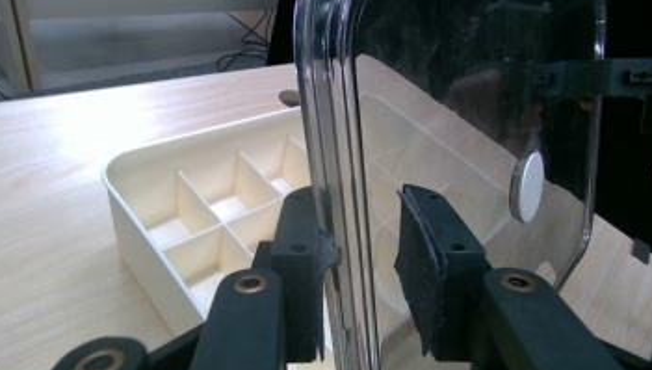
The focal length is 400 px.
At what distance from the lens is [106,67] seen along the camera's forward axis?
60.75 inches

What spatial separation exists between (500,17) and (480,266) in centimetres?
17.8

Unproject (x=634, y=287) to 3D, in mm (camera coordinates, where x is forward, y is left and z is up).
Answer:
(460, -355, -118)

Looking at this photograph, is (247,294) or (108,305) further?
(108,305)

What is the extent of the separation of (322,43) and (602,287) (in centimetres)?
49.5

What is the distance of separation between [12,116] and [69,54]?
1.420 metres

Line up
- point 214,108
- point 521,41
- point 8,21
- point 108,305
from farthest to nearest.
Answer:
point 8,21 → point 214,108 → point 108,305 → point 521,41

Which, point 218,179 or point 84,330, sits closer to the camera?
point 84,330

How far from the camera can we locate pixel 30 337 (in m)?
0.238

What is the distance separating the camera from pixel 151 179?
0.294 meters

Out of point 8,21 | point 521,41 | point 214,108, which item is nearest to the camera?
point 521,41

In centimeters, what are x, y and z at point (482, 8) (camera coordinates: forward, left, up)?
(19.0, -7.3, 8.3)

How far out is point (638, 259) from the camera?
50.6cm

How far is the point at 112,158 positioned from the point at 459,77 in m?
0.213

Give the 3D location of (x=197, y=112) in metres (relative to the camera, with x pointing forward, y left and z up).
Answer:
(0.453, 0.144, 0.081)

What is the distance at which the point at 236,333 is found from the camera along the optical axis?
57 millimetres

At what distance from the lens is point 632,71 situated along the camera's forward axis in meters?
0.265

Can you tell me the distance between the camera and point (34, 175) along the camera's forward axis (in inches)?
12.74

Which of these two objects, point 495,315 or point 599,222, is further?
point 599,222

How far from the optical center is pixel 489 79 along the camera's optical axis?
0.208 metres

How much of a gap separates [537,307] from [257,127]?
0.306 metres

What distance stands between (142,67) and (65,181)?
4.821 ft

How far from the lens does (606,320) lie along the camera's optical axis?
1.322ft
